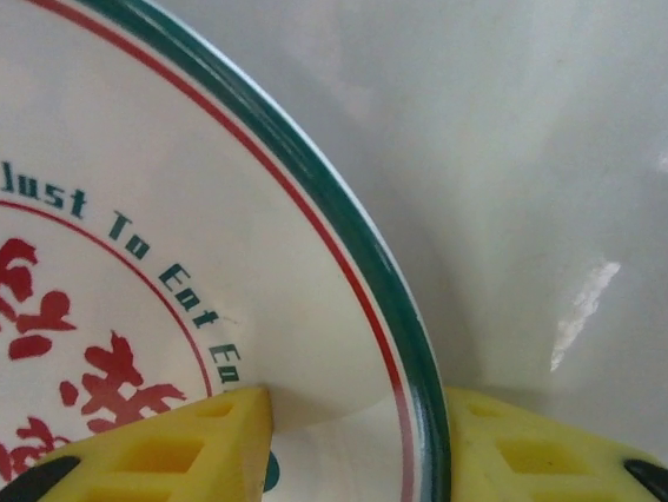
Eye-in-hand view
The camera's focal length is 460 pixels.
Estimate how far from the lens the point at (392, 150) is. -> Approx. 2.8 in.
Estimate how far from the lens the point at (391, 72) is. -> Approx. 2.7 in.
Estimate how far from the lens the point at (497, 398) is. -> Approx. 3.3 in.
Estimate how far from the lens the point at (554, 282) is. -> Approx. 2.9 in.
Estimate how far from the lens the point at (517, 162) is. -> Approx. 2.7 in.
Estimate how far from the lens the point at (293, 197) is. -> Approx. 2.7 in.
